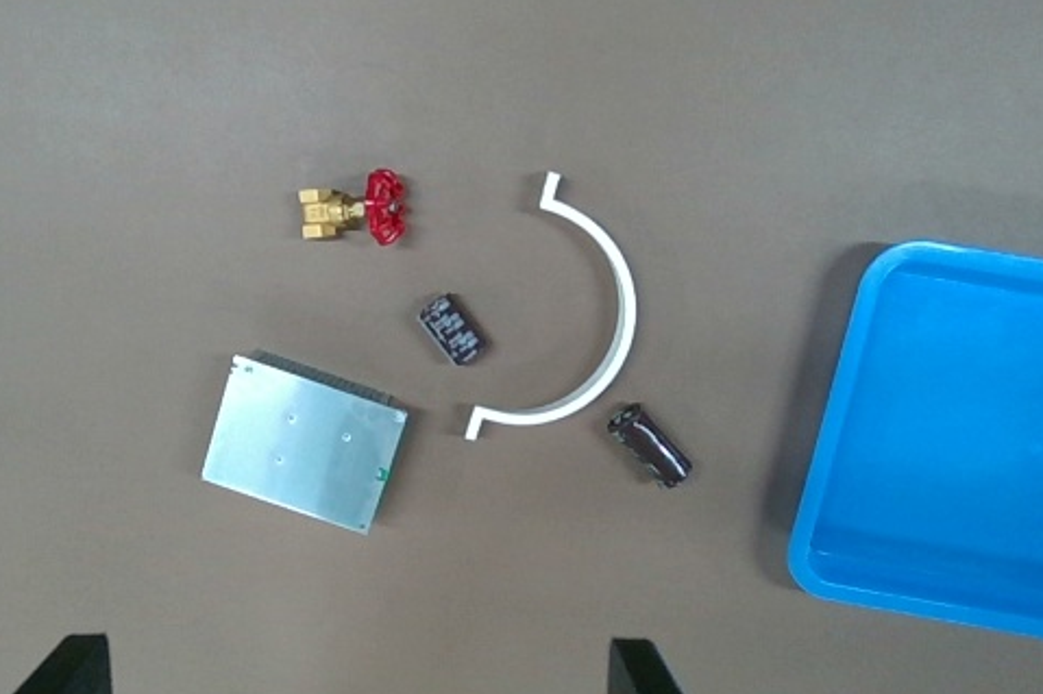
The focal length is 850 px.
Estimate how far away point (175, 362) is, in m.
0.643
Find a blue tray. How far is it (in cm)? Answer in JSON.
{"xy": [954, 481], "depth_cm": 61.7}
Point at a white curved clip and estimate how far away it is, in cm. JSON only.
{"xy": [532, 416], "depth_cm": 60.7}
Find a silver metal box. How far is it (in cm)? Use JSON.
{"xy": [305, 442], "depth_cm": 60.9}
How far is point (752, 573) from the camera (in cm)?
64.4
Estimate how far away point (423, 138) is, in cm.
59.8
